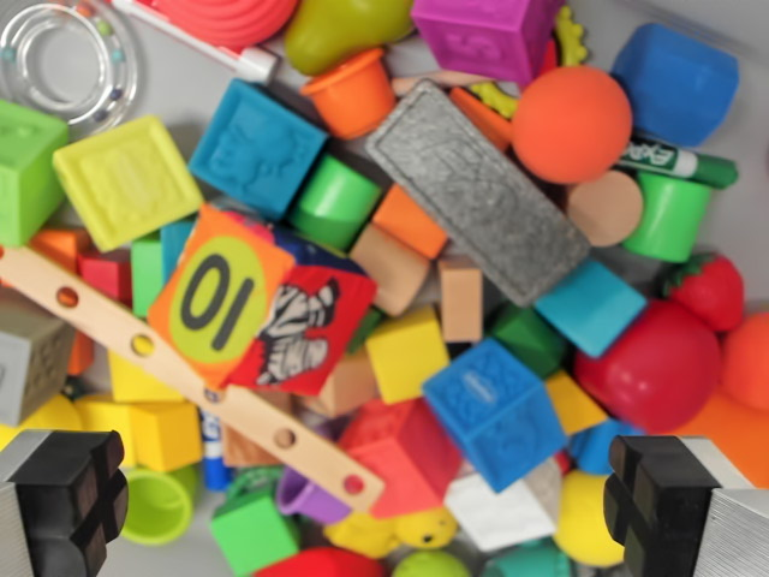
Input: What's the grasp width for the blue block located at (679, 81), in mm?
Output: 66 millimetres
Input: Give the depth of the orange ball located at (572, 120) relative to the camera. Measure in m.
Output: The depth is 0.303 metres.
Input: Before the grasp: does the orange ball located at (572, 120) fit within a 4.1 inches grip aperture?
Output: Yes
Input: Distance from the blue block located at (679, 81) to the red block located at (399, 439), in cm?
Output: Best guess: 24.7 centimetres.
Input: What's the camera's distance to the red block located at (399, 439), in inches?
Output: The red block located at (399, 439) sits about 13.9 inches away.
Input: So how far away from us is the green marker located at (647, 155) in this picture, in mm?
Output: Somewhere near 364 millimetres.
